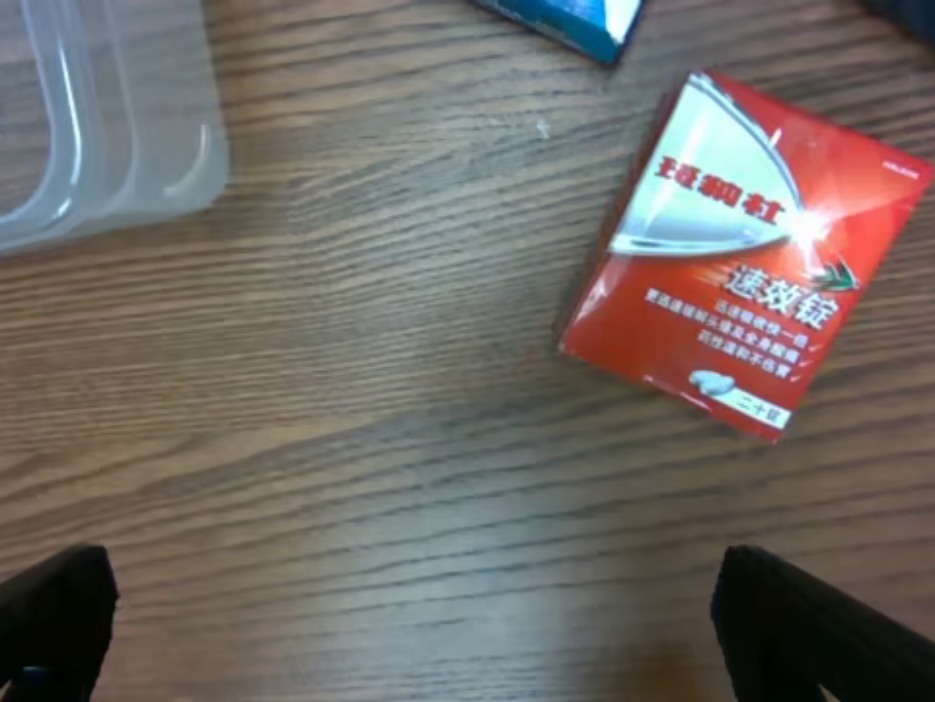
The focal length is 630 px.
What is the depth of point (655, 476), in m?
0.23
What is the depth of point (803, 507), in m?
0.22
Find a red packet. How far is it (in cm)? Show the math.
Position in the image: (745, 254)
Endpoints: (682, 396), (806, 114)
Size in the image = √((806 - 682)² + (396 - 114)²) = 308 px
True size ≈ 8.4 cm
Depth = focal length · true size / size in the image = 630 · 8.4 / 308 = 17.2 cm
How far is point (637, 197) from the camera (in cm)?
18.0
